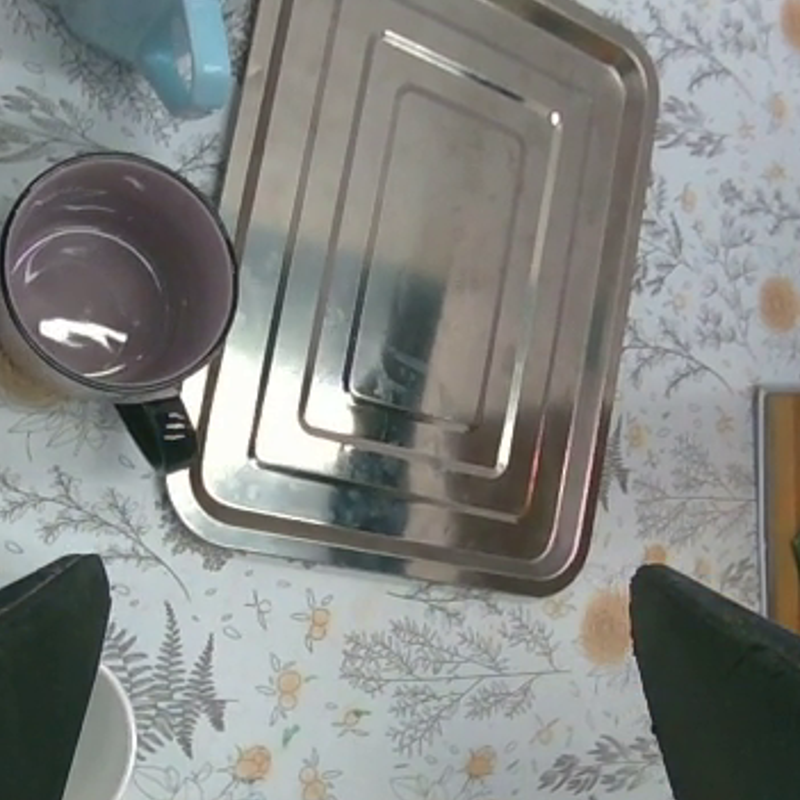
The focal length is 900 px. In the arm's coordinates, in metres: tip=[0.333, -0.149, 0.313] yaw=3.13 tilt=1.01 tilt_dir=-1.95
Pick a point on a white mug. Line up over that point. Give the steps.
White mug: pixel (101, 769)
Where the gripper would land: (49, 532)
Offset right in the picture ≈ 0.006 m
Offset up in the picture ≈ -0.087 m
Picture right, in the arm's axes = (cos(yaw), sin(yaw)) = (cos(3.13), sin(3.13)) = (-1.000, 0.012)
Picture up, in the arm's axes = (-sin(yaw), cos(yaw)) = (-0.012, -1.000)
Move = offset right × picture right + offset up × picture up = 0.006 × (-1.000, 0.012) + (-0.087) × (-0.012, -1.000) = (-0.005, 0.087) m
New position = tip + move = (0.333, -0.149) + (-0.005, 0.087) = (0.328, -0.062) m
Length of the move = √((-0.005)² + 0.087²) = 0.087 m
Lined up before the move (within 0.02 m)? 0.087 ≥ 0.02, so no
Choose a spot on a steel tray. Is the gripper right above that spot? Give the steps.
Steel tray: pixel (427, 260)
Where the gripper would land: (49, 532)
Offset right in the picture ≈ 0.193 m
Offset up in the picture ≈ 0.146 m
Picture right, in the arm's axes = (cos(yaw), sin(yaw)) = (cos(3.13), sin(3.13)) = (-1.000, 0.012)
Picture up, in the arm's axes = (-sin(yaw), cos(yaw)) = (-0.012, -1.000)
Move = offset right × picture right + offset up × picture up = 0.193 × (-1.000, 0.012) + 0.146 × (-0.012, -1.000) = (-0.195, -0.144) m
New position = tip + move = (0.333, -0.149) + (-0.195, -0.144) = (0.138, -0.293) m
Length of the move = √((-0.195)² + (-0.144)²) = 0.242 m
Lined up (within 0.02 m)? 0.242 ≥ 0.02, so no
